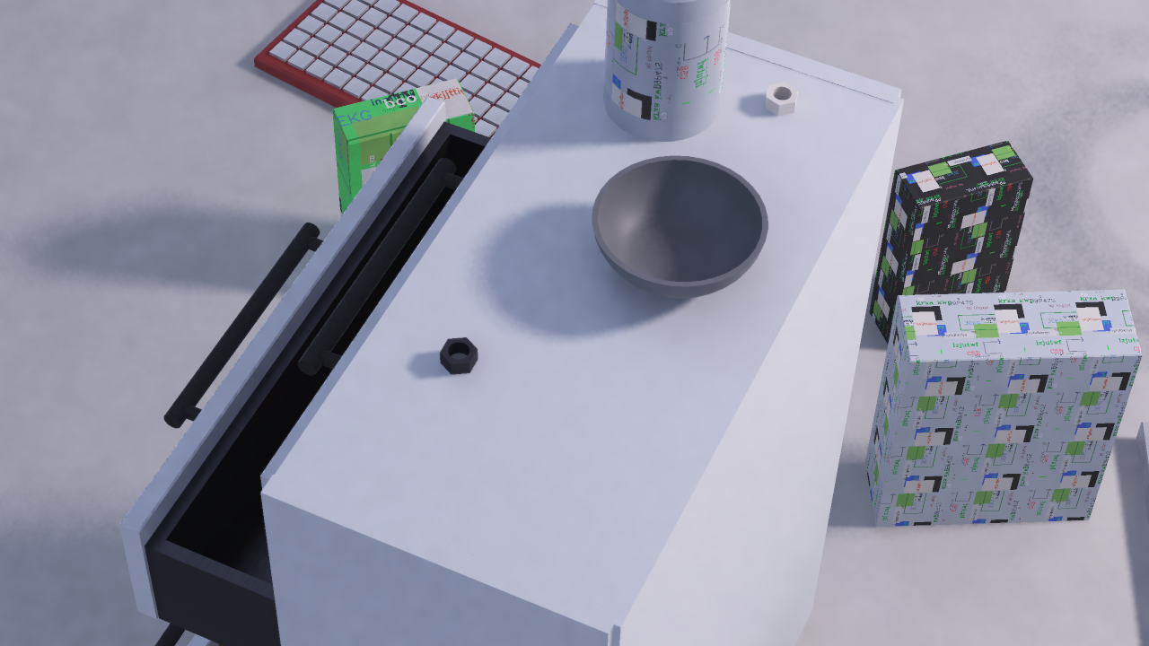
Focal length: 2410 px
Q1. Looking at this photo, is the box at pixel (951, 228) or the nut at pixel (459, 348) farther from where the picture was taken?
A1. box

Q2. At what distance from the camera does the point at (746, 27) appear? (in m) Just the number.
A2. 2.07

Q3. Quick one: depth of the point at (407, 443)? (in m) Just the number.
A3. 1.14

